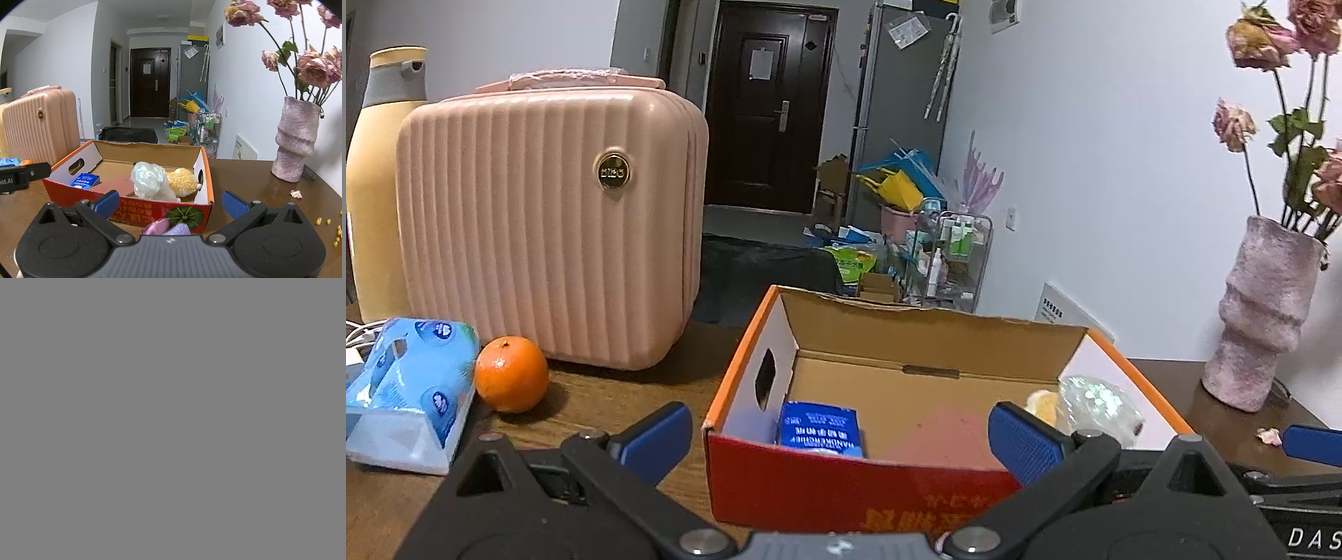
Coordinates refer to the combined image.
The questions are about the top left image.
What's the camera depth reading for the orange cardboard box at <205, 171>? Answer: About 12.0 in.
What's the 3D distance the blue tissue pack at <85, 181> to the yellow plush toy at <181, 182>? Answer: About 8.3 in.
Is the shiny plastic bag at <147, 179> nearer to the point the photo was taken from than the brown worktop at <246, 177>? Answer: Yes.
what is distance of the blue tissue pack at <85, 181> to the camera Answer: About 12.4 in.
